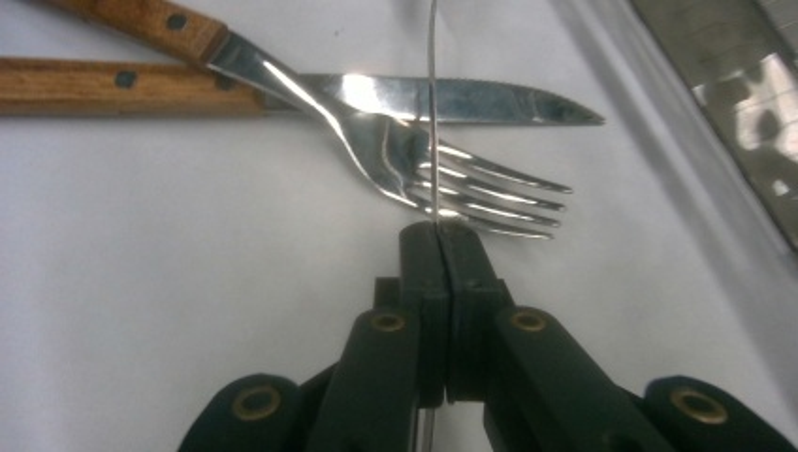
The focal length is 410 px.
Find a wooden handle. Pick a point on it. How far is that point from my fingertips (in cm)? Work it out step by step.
Where the fingertips would meet: at (430, 250), depth: about 11.2 cm
Wooden handle: at (47, 87), depth: about 11.1 cm
Ahead = object depth - fingertip depth = 11.1 - 11.2 = -0.1 cm
Right of the fingertips: about -10.5 cm
Down from the fingertips: about -4.4 cm
Total distance = sqrt(ahead^2 + right^2 + down^2) = sqrt((-0.1)^2 + (-10.5)^2 + (-4.4)^2) = 11.4 cm
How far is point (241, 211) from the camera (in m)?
0.118
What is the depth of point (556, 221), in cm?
12.3
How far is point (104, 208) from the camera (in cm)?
11.5
